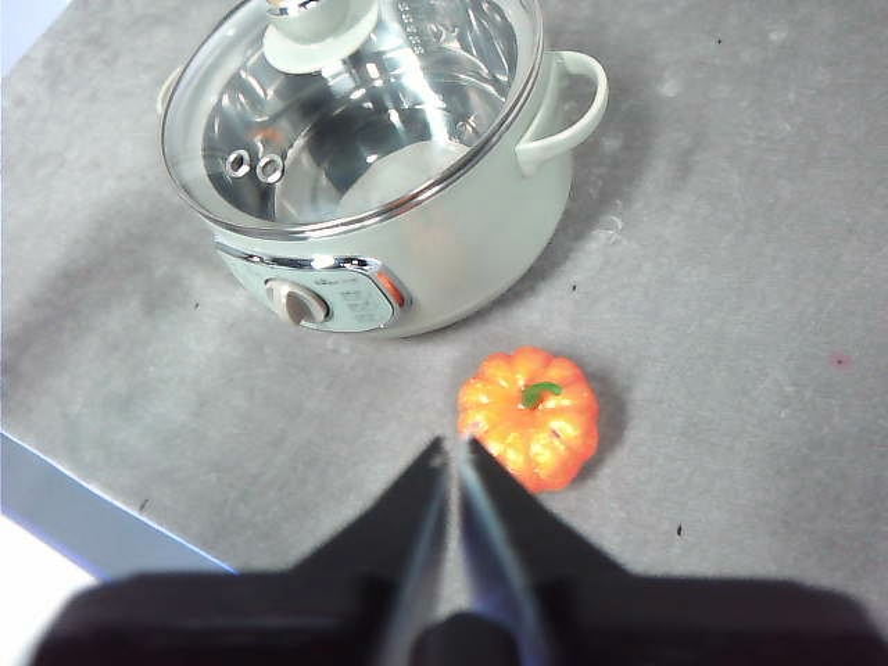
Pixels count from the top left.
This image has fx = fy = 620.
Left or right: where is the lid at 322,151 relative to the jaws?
left
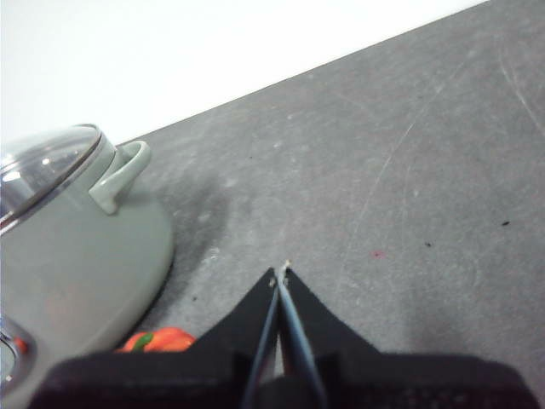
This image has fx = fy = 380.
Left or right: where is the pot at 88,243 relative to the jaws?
left
